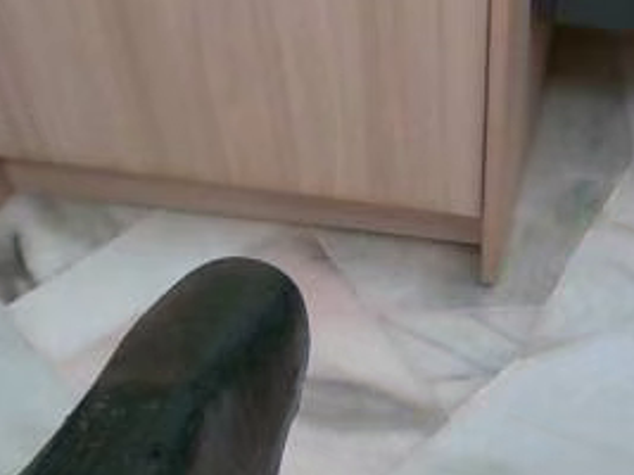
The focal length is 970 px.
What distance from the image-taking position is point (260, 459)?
9.6cm

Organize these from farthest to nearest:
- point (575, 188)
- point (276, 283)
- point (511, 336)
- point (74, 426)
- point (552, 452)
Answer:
1. point (575, 188)
2. point (511, 336)
3. point (552, 452)
4. point (276, 283)
5. point (74, 426)

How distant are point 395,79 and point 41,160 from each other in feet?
1.281

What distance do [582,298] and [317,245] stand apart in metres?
0.280

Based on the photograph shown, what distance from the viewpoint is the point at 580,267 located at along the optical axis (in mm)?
969

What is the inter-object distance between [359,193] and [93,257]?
0.288 meters

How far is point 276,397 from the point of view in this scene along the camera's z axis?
0.101 m

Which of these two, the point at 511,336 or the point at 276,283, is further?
the point at 511,336

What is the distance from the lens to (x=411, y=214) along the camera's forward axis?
94.9cm

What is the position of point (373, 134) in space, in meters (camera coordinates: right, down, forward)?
(0.053, -0.093, 0.884)

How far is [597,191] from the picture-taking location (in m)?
1.061

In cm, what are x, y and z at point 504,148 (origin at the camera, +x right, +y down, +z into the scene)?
(17.0, -8.1, 87.1)

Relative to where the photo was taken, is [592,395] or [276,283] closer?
[276,283]

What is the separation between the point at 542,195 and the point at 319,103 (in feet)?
1.032

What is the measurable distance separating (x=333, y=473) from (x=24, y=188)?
1.633 ft

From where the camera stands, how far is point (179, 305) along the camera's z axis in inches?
3.80

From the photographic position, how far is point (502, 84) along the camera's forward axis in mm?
811

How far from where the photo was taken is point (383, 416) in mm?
849

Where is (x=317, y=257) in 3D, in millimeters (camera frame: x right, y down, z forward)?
(2, 21, 1011)

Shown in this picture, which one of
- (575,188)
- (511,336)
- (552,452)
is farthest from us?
(575,188)

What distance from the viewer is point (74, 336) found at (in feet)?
3.119

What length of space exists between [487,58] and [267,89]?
203 mm

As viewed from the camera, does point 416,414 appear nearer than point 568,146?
Yes
